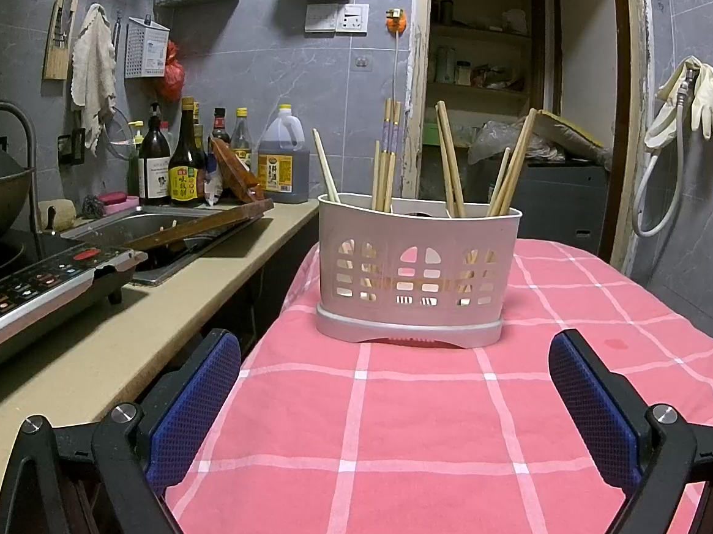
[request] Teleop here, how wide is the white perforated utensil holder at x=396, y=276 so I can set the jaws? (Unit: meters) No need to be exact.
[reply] 0.18 meters
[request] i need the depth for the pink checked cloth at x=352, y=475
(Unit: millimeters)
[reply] The camera is 184 millimeters from the pink checked cloth at x=352, y=475.
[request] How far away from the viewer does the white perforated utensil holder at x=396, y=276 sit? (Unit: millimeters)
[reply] It's 327 millimeters away.
